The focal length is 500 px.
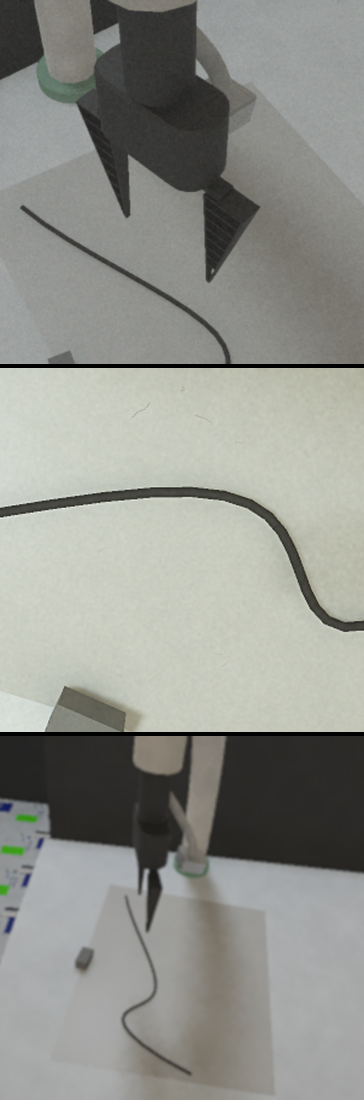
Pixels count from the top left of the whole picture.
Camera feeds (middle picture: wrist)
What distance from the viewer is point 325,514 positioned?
0.264 meters

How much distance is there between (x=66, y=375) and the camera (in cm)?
24.2

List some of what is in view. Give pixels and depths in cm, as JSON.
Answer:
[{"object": "block", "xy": [86, 725], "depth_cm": 26.2}]

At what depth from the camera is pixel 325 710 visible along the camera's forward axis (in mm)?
289

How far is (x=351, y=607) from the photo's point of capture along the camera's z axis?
27.6 centimetres

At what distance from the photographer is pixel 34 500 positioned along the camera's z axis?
0.835ft

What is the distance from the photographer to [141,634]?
0.274 meters
